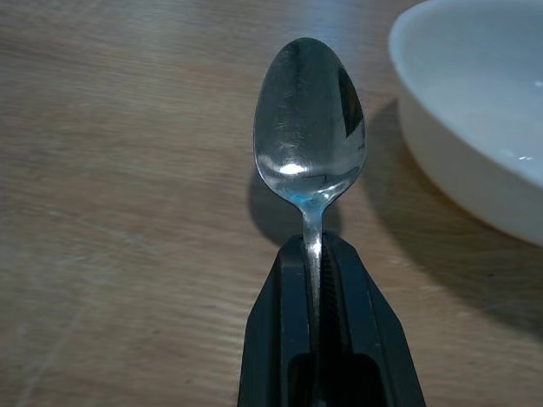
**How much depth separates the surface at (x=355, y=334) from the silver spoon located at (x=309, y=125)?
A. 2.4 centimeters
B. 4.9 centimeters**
B

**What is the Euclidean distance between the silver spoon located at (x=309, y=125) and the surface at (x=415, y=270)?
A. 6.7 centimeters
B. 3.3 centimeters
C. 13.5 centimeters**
A

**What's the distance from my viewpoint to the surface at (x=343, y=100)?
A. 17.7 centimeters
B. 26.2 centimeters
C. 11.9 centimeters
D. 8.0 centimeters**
C

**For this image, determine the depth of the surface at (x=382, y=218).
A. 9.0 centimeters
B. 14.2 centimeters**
B

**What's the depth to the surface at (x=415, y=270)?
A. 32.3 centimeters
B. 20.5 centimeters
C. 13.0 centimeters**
C

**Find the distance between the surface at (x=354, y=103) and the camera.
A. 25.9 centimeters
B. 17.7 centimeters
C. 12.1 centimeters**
C

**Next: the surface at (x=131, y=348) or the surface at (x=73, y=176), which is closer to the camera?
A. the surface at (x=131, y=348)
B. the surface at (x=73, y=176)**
A

